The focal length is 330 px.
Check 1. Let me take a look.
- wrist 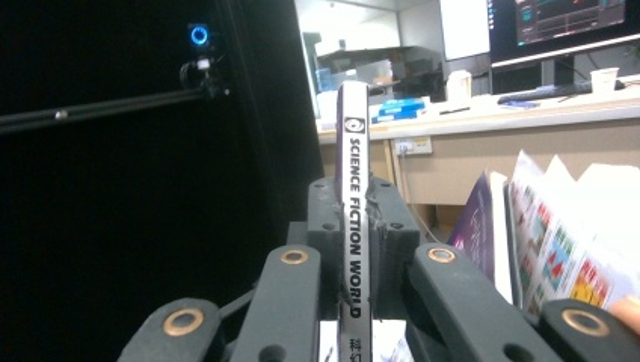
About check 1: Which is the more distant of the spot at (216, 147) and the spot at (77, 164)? the spot at (216, 147)
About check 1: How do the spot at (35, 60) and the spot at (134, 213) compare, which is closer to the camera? the spot at (35, 60)
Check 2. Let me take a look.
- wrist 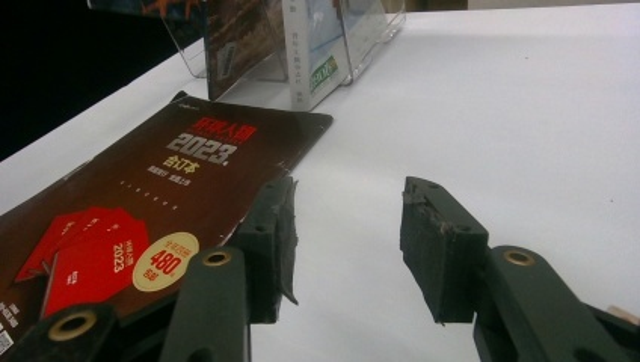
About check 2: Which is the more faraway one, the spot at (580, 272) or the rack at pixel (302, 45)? the rack at pixel (302, 45)
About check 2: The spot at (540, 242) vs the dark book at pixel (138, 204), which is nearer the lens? the spot at (540, 242)
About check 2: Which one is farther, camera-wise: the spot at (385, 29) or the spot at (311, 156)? the spot at (385, 29)
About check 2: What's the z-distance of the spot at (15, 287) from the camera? 219 millimeters
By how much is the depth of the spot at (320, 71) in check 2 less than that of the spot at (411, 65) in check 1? 4613 millimeters
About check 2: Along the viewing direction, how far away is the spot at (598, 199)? 171 millimeters
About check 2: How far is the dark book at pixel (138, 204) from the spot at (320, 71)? 187 millimeters
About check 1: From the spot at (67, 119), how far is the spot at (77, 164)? 132 millimeters
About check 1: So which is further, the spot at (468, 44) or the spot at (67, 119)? the spot at (468, 44)
